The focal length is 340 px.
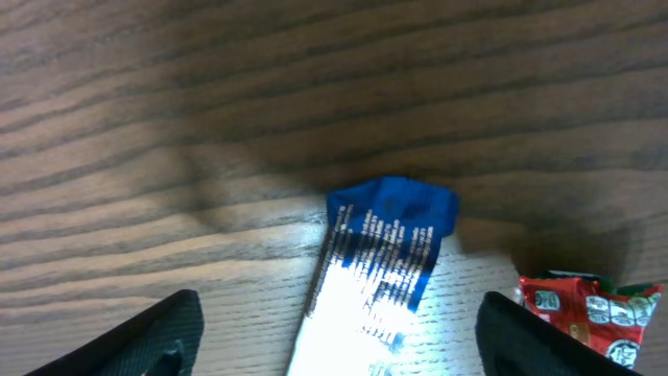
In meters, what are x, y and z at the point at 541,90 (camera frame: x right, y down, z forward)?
(0.059, -0.028, 0.096)

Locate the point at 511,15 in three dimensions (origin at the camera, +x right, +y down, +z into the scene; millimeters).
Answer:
(48, -47, 91)

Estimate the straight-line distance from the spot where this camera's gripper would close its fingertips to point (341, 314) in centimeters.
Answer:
1.1

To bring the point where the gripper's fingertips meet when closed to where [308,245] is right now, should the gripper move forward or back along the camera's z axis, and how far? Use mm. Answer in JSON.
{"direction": "forward", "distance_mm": 23}

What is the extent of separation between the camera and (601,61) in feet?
0.30

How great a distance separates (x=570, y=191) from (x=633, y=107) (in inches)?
1.11

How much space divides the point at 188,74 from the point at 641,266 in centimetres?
15.7

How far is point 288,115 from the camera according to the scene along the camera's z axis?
4.15 inches

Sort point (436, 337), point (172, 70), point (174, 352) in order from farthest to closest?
1. point (436, 337)
2. point (172, 70)
3. point (174, 352)

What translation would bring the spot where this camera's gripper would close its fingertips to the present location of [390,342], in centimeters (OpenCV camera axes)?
(1.8, 1.5, 1.1)

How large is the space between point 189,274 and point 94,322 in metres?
0.05

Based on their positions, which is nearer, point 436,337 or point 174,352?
point 174,352

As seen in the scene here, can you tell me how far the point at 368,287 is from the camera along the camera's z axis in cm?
10.2

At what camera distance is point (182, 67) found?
0.10m

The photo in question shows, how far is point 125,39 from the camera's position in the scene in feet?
0.34

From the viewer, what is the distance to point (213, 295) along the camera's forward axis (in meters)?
0.13

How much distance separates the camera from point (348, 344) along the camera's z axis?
0.11 meters

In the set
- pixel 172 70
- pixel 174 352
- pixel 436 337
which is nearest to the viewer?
pixel 174 352

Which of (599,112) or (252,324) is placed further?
(252,324)

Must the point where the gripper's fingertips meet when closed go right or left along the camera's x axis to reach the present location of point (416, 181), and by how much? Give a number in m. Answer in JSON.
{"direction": "right", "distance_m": 0.026}

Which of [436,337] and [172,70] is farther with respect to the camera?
[436,337]

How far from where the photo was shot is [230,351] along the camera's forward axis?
0.14 meters

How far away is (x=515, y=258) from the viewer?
11.2 cm

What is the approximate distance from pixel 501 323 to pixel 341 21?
0.294ft

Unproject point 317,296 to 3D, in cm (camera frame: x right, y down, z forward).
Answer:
(-0.6, 3.3, 10.5)

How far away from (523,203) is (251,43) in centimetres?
9.7

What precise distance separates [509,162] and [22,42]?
15.8 cm
